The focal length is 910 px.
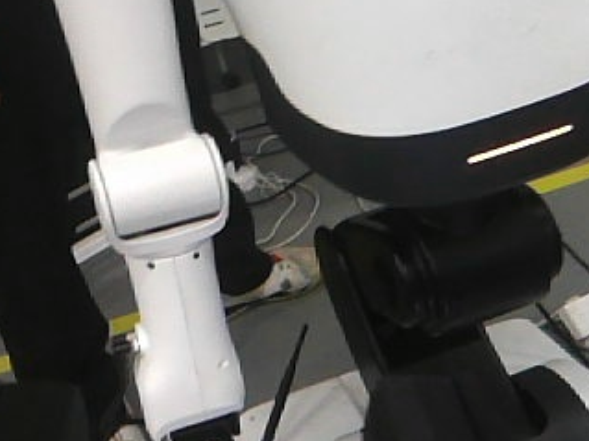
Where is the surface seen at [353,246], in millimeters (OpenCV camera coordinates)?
(57, 25, 896)

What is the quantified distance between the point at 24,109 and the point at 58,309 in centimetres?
40.5

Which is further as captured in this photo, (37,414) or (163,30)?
(163,30)

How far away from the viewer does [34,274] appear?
4.355 ft

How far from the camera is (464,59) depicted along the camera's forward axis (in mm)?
604

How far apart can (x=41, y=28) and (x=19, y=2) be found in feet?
0.124

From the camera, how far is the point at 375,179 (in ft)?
2.137

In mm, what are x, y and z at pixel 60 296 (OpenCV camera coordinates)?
(-362, 117, 1388)

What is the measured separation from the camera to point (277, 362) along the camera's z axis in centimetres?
178.0

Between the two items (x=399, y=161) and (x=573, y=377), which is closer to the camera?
(x=399, y=161)

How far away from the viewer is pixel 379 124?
2.048ft

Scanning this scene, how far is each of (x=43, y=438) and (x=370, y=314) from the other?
3.026ft

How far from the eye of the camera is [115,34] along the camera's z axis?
626 mm

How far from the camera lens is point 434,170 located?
641 mm

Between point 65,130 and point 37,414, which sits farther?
point 65,130

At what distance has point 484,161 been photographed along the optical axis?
645mm

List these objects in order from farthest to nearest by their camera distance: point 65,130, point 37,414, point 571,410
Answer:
point 65,130
point 571,410
point 37,414

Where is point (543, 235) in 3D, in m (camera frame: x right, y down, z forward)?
(0.209, 0.012, 0.788)

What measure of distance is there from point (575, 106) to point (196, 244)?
29.4cm

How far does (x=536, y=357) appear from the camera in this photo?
48.22 inches

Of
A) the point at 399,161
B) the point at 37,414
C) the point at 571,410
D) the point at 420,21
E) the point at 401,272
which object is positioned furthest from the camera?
the point at 571,410

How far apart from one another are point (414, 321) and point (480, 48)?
284mm

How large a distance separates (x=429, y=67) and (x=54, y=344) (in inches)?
39.27
